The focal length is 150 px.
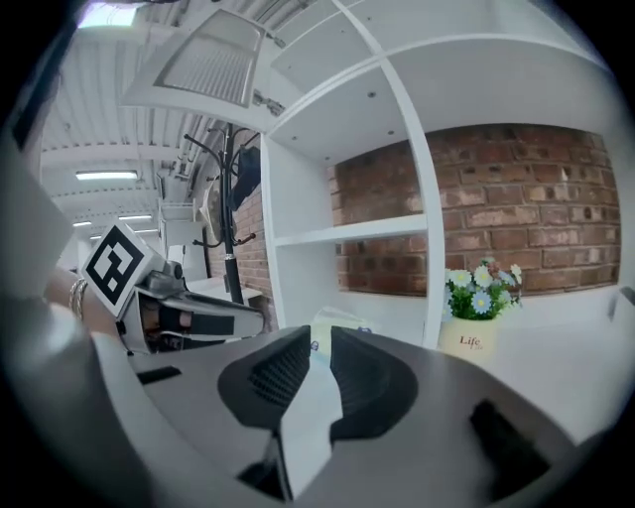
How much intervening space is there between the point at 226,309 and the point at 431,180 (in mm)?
242

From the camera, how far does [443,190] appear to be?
32.6cm

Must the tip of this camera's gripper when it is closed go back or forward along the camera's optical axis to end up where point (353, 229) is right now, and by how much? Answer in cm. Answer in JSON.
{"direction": "forward", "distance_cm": 7.7}

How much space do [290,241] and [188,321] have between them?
19.0 cm

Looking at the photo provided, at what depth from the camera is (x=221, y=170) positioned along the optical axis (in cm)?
54.7

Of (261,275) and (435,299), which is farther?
(261,275)

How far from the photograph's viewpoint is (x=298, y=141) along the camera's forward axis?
0.306 m

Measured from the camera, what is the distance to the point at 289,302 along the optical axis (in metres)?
0.312

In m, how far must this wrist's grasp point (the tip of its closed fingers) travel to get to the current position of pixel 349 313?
0.389

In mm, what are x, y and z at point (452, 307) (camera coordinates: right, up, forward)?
(238, -97, 207)

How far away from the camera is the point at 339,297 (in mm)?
474

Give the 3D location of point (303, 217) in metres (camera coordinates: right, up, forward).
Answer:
(-0.041, 0.085, 0.358)

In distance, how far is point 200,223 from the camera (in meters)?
1.767

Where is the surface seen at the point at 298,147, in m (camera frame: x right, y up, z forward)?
(-0.054, 0.266, 0.329)

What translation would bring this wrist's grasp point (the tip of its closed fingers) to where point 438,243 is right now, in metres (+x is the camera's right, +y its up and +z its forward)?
(0.126, 0.062, 0.021)

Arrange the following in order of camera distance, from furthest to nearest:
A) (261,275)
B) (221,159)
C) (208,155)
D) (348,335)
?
1. (208,155)
2. (261,275)
3. (221,159)
4. (348,335)

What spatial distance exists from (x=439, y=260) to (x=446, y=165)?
1.262ft

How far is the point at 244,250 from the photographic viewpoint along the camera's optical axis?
106.1 cm

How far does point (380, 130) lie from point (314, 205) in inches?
9.82

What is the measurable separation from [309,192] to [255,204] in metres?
0.685

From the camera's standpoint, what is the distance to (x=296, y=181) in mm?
342

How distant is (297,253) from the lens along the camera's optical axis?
0.337m

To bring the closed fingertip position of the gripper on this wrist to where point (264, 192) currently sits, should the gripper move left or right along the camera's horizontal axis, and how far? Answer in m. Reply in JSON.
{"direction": "left", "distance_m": 0.109}

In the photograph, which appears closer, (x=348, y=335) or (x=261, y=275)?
(x=348, y=335)

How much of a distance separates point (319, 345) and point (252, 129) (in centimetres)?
47.3

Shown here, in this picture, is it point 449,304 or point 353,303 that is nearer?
point 449,304

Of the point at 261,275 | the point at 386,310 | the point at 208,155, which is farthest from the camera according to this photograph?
the point at 208,155
